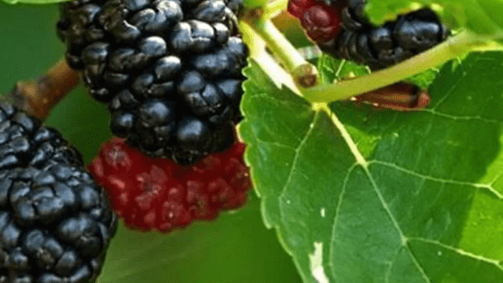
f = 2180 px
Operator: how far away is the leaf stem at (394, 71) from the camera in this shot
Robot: 21.1 cm or so.
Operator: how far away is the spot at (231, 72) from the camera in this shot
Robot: 21.7 cm or so.
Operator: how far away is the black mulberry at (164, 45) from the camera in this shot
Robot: 21.5 cm or so.
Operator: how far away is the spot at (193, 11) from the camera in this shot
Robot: 21.8 cm or so.
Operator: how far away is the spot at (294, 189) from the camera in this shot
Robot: 21.3 cm or so.
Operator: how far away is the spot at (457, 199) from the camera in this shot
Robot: 21.1 cm or so.
